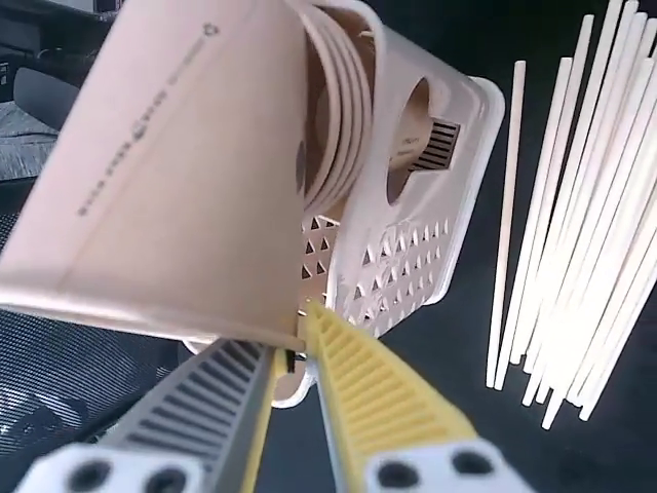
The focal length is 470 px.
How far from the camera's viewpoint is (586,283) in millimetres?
252

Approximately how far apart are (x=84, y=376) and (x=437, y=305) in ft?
1.790

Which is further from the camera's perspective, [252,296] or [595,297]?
[595,297]

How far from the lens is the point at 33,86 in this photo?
699 millimetres

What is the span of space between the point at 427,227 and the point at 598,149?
98 millimetres

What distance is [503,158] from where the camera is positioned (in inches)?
10.70

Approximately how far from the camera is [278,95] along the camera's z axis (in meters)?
0.113

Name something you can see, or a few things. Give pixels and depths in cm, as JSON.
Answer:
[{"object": "basket", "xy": [410, 235], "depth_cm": 22.0}, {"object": "paper cup", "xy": [176, 175], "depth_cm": 9.7}]

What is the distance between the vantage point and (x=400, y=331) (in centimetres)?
32.6

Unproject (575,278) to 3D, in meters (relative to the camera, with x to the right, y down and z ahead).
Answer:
(0.140, 0.020, 0.255)

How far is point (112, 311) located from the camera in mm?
91

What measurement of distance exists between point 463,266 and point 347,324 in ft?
0.629

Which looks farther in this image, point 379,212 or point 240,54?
point 379,212

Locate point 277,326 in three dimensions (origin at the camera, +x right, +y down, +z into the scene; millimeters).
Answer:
(-10, 21, 117)

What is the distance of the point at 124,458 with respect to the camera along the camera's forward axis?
72mm

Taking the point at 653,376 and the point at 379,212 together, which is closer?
the point at 379,212

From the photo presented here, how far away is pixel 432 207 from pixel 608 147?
9.6cm

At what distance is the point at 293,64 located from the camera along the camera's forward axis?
0.384 feet
